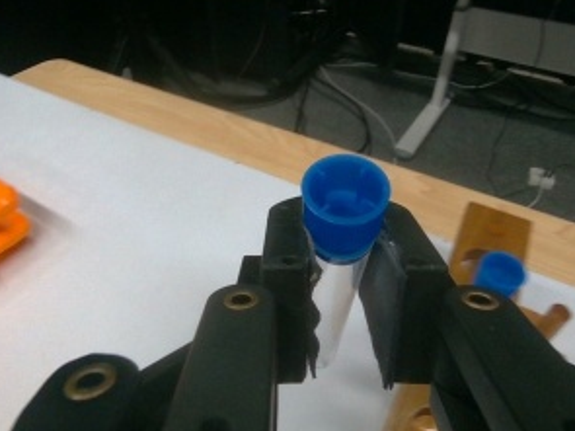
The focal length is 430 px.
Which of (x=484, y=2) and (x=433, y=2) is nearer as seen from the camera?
(x=484, y=2)

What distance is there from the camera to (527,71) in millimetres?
1827

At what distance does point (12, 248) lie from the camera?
1.083 feet

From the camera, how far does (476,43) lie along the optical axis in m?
1.469

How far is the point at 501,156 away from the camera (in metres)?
1.464

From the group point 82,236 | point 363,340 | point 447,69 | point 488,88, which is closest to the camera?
point 363,340

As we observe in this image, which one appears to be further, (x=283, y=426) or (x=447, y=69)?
(x=447, y=69)

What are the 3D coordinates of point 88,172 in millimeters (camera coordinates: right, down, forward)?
(-186, -40, 398)

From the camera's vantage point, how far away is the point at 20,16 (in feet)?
3.957

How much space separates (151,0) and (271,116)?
0.576m

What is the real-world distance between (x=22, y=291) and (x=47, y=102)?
0.280 meters

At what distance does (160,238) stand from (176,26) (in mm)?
1364

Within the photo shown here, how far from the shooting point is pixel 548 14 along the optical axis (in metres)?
1.507

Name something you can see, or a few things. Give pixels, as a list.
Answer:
- clear blue-capped test tube (344, 235)

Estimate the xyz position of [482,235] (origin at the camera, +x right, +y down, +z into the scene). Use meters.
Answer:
(0.103, 0.010, 0.222)

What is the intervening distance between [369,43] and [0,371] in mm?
1794

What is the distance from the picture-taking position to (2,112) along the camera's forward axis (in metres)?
0.475

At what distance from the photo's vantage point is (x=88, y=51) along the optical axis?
4.771 ft
